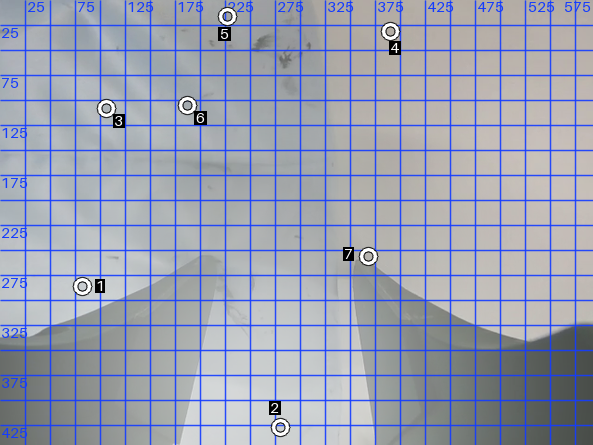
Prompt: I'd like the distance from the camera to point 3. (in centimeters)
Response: 14.2 cm.

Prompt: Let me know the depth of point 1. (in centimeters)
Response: 15.0 cm.

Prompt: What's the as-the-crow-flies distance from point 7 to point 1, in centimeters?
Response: 11.9 cm.

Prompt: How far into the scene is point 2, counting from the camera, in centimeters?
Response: 16.9 cm.

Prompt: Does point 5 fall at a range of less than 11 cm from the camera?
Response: No.

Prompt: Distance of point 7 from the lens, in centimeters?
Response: 15.3 cm.

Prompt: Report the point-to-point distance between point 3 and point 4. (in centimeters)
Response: 11.5 cm.

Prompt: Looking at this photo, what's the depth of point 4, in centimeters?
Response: 14.0 cm.

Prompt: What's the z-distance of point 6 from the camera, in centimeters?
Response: 14.1 cm.

